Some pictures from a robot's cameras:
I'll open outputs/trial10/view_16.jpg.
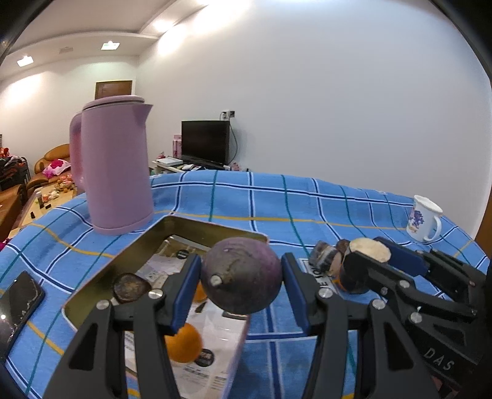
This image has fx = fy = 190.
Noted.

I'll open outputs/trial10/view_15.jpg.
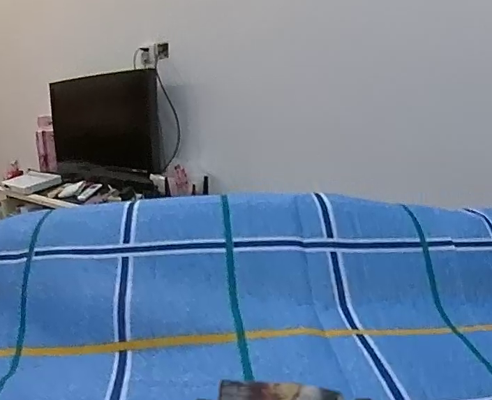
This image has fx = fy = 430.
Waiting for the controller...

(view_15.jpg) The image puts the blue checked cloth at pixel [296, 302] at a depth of 29.2 centimetres.
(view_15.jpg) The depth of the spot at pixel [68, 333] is 26.1 centimetres.
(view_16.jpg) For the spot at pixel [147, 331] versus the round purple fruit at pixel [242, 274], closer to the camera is the spot at pixel [147, 331].
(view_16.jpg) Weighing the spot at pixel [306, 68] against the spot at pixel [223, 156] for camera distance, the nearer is the spot at pixel [306, 68].
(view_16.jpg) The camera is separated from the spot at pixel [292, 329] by 15.5 centimetres.
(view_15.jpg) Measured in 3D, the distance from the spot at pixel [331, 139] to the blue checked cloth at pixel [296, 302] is 118.5 centimetres.
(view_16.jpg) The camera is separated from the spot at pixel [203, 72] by 177.5 centimetres.
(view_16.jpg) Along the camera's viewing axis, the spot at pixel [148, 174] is 31.6 centimetres out.
